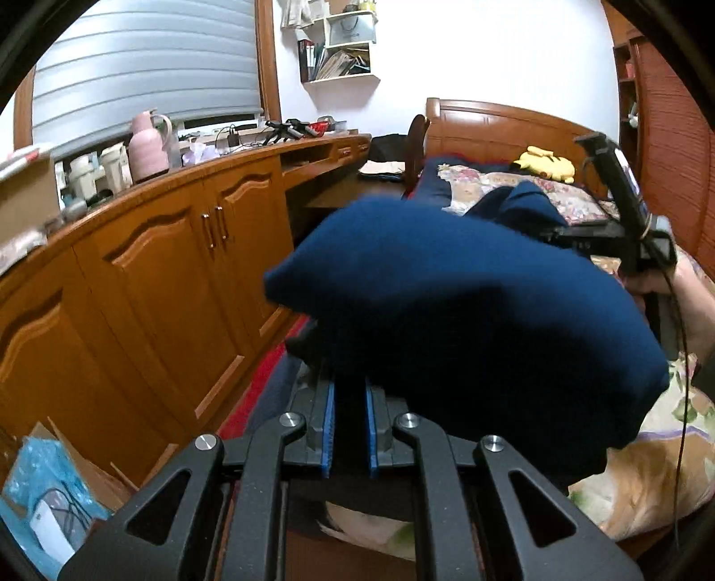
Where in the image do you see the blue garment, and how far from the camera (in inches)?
[468, 313], 3.1 in

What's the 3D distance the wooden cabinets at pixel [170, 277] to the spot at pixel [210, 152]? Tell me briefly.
Looks like 16.3 in.

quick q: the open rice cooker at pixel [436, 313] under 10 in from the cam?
I don't see any open rice cooker in this image.

